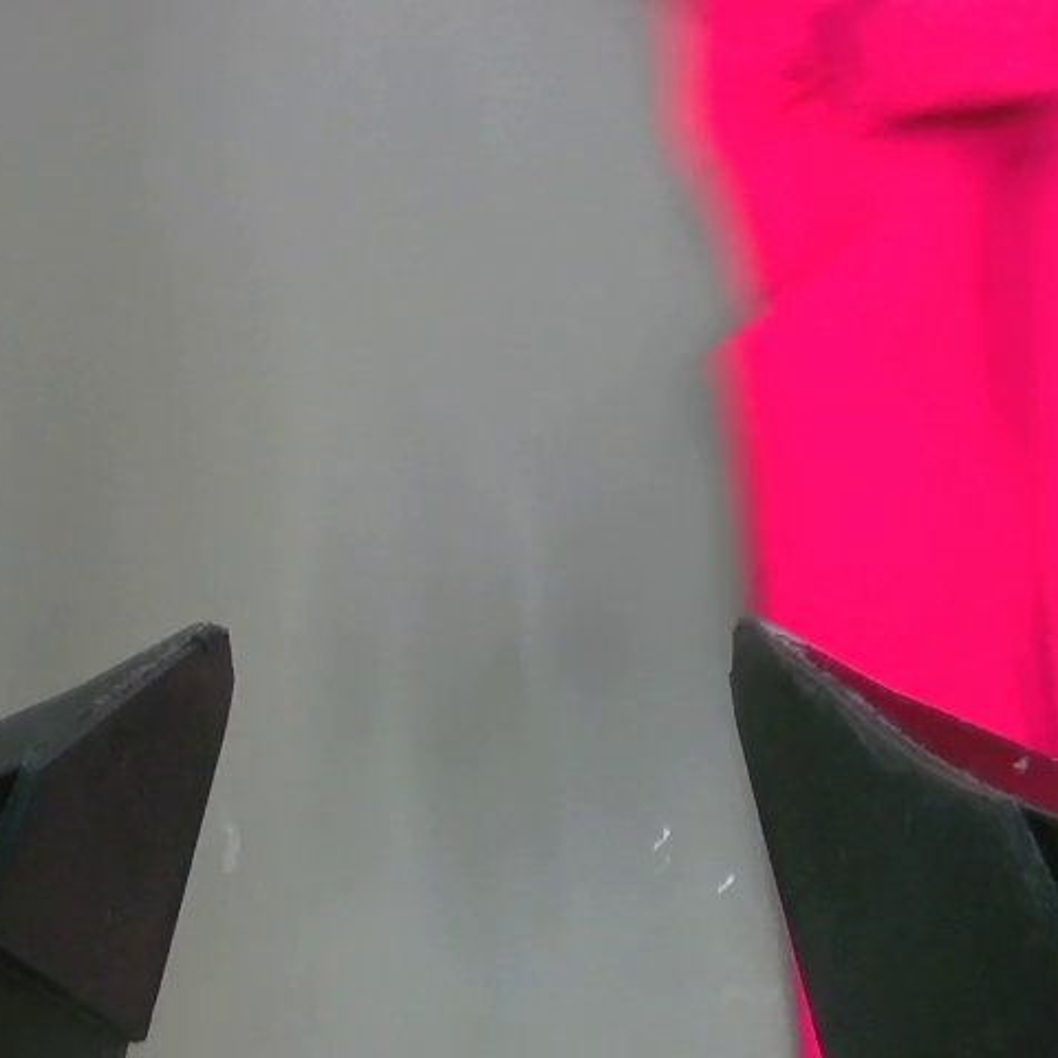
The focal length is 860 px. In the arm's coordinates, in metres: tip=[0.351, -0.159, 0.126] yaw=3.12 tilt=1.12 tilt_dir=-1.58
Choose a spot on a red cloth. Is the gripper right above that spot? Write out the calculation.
Red cloth: at (933, 175)
Where the gripper would land: (496, 686)
Gap right in the picture ≈ 0.139 m
Gap up in the picture ≈ 0.155 m
Picture right, in the arm's axes = (cos(yaw), sin(yaw)) = (cos(3.12), sin(3.12)) = (-1.000, 0.022)
Picture up, in the arm's axes = (-sin(yaw), cos(yaw)) = (-0.022, -1.000)
Move = gap right × picture right + gap up × picture up = 0.139 × (-1.000, 0.022) + 0.155 × (-0.022, -1.000) = (-0.142, -0.152) m
New position = tip + move = (0.351, -0.159) + (-0.142, -0.152) = (0.209, -0.311) m
Length of the move = √((-0.142)² + (-0.152)²) = 0.208 m
Lined up (within 0.02 m)? 0.208 ≥ 0.02, so no
